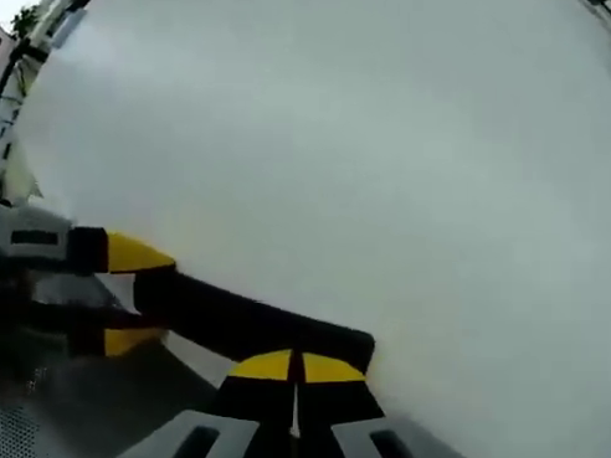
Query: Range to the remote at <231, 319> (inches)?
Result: 5.3 inches
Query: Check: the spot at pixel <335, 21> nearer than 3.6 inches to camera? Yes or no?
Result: No
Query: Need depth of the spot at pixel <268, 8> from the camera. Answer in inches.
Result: 6.3 inches
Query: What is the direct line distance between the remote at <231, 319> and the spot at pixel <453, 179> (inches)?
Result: 5.7 inches
